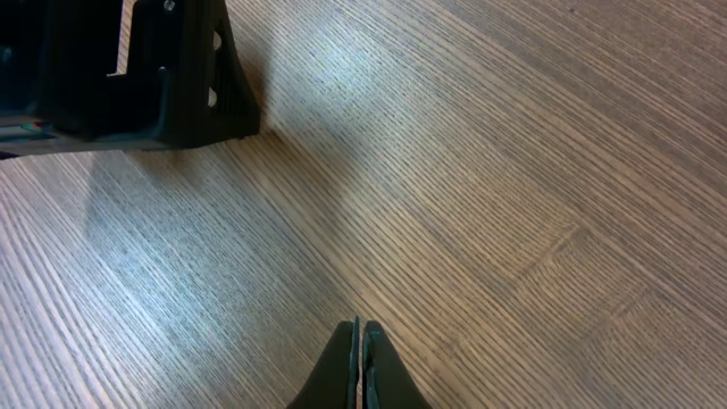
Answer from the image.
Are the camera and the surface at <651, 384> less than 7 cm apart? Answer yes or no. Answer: No
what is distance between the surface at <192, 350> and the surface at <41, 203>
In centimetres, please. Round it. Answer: 13 cm
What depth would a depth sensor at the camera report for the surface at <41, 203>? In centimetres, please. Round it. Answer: 22 cm
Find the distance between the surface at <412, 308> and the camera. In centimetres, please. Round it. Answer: 17 cm
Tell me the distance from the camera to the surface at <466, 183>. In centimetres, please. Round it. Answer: 18 cm
